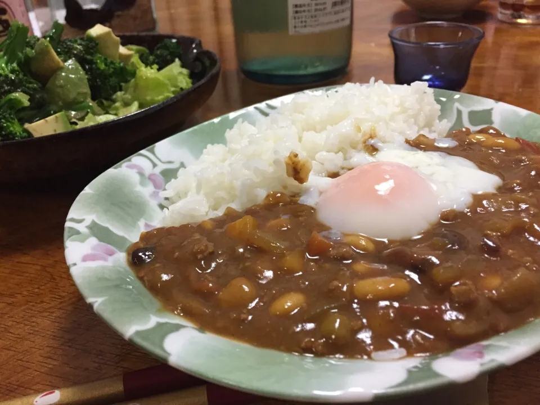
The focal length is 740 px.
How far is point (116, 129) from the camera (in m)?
0.339
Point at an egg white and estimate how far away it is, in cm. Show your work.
Location: (424, 164)
Edge pixels: (311, 174), (500, 179)
Apparent span = sqrt((500 - 311)**2 + (179 - 174)**2) = 189 px
Real span ~ 7.9 cm
Distance = focal length * real span / apparent span = 740 * 7.9 / 189 = 30.9 cm
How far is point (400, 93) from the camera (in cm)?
37.6
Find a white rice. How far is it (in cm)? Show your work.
Location: (305, 137)
Edge pixels: (166, 198), (431, 92)
Apparent span = sqrt((431 - 166)**2 + (198 - 92)**2) = 285 px
Real span ~ 13.6 cm
Distance = focal length * real span / apparent span = 740 * 13.6 / 285 = 35.3 cm
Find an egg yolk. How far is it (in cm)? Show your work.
Location: (379, 202)
Edge pixels: (316, 204), (437, 202)
Apparent span = sqrt((437 - 316)**2 + (204 - 202)**2) = 121 px
Real span ~ 4.7 cm
Distance = focal length * real span / apparent span = 740 * 4.7 / 121 = 28.7 cm
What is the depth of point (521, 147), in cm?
32.4
